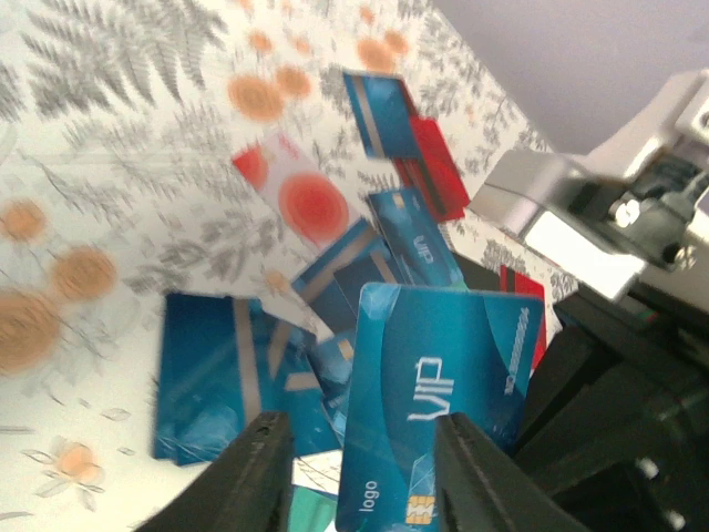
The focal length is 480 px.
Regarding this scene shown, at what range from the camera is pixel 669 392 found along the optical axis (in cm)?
11.4

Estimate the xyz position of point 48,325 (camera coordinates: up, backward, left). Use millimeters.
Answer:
(-28, -226, 145)

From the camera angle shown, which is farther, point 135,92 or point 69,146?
point 135,92

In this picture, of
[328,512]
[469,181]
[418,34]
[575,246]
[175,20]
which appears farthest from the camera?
[418,34]

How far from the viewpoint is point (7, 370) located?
21.2 cm

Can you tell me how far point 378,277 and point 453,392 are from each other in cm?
20.5

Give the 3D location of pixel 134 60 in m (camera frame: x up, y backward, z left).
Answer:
(0.132, -0.306, 0.141)

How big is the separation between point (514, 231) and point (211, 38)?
31.3cm

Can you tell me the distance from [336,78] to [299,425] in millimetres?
278

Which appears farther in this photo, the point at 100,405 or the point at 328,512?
the point at 328,512

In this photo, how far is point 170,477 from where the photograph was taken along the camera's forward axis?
228 millimetres

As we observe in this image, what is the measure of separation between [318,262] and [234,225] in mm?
59

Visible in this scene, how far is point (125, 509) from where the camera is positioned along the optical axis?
21.4 centimetres

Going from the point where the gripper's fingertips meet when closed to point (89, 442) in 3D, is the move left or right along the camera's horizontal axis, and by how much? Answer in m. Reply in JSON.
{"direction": "left", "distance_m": 0.123}

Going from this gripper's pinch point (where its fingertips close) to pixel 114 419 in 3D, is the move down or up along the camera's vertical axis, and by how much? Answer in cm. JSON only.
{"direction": "down", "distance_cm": 3.8}

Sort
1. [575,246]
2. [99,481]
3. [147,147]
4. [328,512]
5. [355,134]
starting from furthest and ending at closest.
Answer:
[355,134] > [147,147] > [328,512] > [99,481] > [575,246]

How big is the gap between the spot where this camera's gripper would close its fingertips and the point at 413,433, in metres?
0.04

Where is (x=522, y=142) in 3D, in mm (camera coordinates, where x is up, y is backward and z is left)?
(132, -511, -180)

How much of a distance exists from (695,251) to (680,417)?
0.130ft

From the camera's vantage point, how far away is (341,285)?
1.051 ft

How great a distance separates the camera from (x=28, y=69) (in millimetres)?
268

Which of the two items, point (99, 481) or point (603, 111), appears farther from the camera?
point (603, 111)

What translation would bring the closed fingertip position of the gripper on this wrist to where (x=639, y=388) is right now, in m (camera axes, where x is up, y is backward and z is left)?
(0.003, -0.026, -0.071)

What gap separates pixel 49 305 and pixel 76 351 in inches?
1.03

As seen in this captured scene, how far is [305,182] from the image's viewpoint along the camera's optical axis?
0.34m

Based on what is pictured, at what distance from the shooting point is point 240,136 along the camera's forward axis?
1.068ft

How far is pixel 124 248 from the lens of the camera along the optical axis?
0.846 ft
